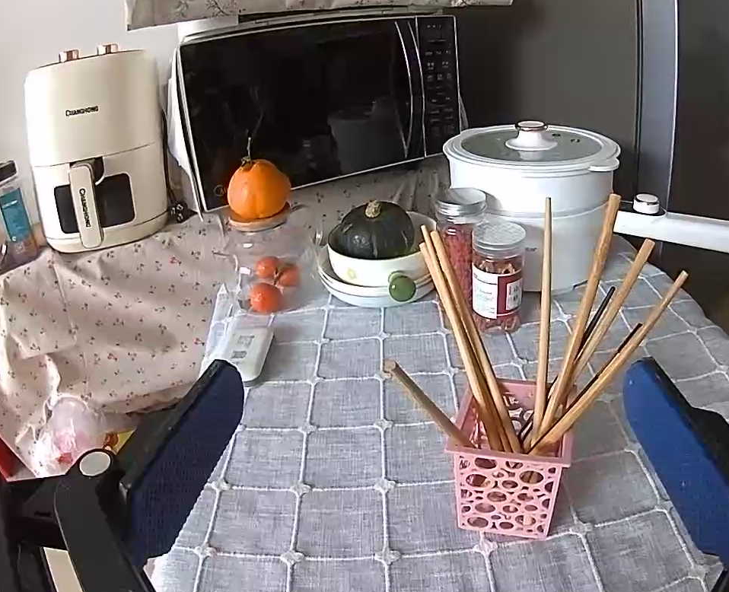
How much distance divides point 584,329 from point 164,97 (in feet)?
2.317

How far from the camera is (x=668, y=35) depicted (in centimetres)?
49.4

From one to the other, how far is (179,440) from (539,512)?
0.903 feet

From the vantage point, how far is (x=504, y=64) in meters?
0.830

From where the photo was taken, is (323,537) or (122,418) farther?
(122,418)

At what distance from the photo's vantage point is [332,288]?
61.3 cm

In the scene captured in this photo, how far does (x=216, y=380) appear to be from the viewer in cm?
10.4

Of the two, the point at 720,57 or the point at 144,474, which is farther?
the point at 720,57

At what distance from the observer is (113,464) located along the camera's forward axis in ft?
0.254

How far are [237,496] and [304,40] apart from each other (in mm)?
576

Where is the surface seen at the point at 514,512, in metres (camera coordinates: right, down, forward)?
(0.097, 0.154, 0.292)

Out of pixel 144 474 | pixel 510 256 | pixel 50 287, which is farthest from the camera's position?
pixel 50 287

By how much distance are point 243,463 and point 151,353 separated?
399mm

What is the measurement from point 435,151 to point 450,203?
29.4cm

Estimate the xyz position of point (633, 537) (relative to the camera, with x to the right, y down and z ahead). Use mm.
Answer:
(189, 190, 275)

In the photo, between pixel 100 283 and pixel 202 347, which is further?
pixel 202 347

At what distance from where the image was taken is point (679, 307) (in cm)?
49.3

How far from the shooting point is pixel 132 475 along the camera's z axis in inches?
2.99

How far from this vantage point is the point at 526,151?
0.540 meters

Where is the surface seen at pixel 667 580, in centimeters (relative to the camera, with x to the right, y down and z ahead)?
(19.8, 21.1, 23.4)

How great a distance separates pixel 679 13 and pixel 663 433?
690mm

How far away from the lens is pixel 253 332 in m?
0.557

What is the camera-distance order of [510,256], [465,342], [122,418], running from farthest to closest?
[122,418], [510,256], [465,342]
